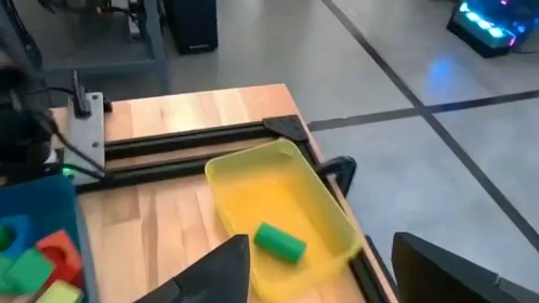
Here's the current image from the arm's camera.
the yellow tray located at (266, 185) ahead of fingertips along the gripper's axis	378 mm.
side offset from the gripper to the yellow tray	Left 35 mm.
